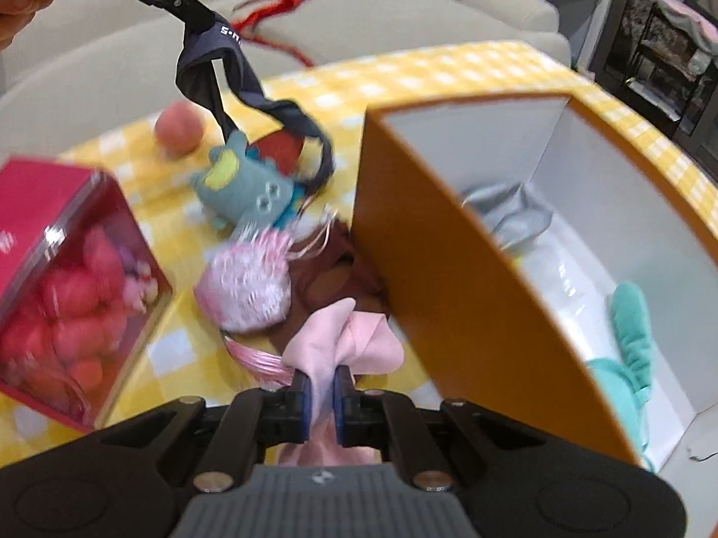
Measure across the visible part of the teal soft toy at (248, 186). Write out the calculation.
Actual span ≈ 6.8 cm
Edge pixels: (214, 224), (272, 161)
Apparent span = √((272 - 214)² + (224 - 161)²) = 86 px
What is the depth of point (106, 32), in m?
0.667
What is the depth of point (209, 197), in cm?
25.6
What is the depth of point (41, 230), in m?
0.129
